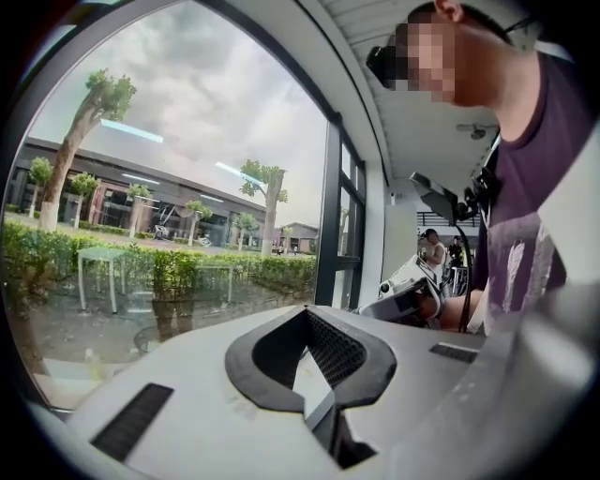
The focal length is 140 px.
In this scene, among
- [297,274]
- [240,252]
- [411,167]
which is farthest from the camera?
[411,167]

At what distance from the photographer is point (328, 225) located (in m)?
1.010

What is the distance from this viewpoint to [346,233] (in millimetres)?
1401

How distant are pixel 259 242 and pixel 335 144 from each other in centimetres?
100.0

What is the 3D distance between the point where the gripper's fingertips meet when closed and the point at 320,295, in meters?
0.961

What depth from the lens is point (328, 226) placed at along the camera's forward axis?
1009 mm

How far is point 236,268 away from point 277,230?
304 mm

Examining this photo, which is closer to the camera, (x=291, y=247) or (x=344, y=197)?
(x=291, y=247)

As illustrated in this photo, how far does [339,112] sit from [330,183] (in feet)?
2.611

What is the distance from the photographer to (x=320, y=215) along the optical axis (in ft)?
3.441

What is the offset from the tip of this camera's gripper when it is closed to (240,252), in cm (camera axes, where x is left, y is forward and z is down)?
(30.0, 52.8, 1.1)

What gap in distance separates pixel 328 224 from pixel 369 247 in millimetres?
905

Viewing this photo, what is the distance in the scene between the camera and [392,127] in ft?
4.205

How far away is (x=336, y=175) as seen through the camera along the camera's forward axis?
101.1 centimetres

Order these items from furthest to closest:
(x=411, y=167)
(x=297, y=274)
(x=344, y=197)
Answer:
(x=411, y=167)
(x=344, y=197)
(x=297, y=274)

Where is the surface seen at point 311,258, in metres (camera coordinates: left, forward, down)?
(-0.069, 1.002, 0.138)

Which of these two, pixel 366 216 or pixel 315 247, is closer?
pixel 315 247

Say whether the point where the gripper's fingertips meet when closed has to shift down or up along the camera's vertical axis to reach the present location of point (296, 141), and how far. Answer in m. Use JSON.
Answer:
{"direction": "up", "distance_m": 0.724}

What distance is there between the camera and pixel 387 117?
3.851 ft

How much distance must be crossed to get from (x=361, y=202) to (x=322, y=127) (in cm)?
93.1

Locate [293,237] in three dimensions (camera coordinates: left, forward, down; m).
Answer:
(0.051, 0.875, -0.009)

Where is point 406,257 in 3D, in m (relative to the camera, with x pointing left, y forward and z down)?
(-1.179, 1.382, 0.208)

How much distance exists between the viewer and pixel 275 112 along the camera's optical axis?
708mm

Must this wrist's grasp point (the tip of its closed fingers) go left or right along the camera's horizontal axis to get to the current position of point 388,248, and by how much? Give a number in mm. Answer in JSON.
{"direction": "right", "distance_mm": 1013}

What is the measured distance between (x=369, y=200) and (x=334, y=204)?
952 mm

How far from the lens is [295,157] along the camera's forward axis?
859 mm

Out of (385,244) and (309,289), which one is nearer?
(309,289)
